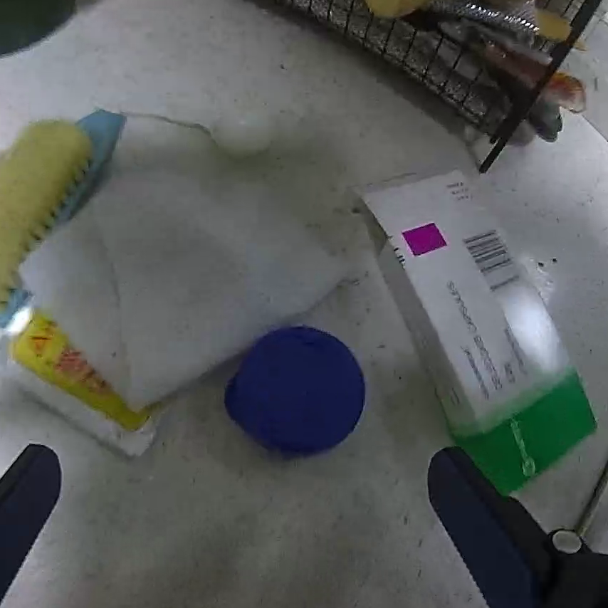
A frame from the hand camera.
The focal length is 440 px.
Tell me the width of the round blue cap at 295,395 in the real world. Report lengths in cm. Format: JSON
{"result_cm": 3.9}

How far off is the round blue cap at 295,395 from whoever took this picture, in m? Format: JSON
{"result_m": 0.126}

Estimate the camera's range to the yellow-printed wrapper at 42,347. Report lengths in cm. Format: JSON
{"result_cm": 13.5}

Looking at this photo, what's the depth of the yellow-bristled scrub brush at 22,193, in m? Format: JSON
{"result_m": 0.133}

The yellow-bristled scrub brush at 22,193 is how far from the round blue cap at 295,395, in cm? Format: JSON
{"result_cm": 11.3}

